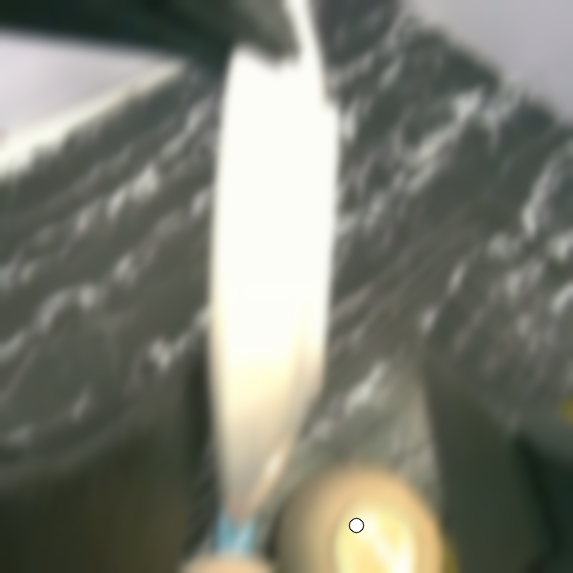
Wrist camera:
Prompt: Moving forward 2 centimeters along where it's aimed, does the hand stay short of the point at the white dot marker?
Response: No.

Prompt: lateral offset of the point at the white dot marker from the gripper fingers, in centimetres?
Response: 2.0 right

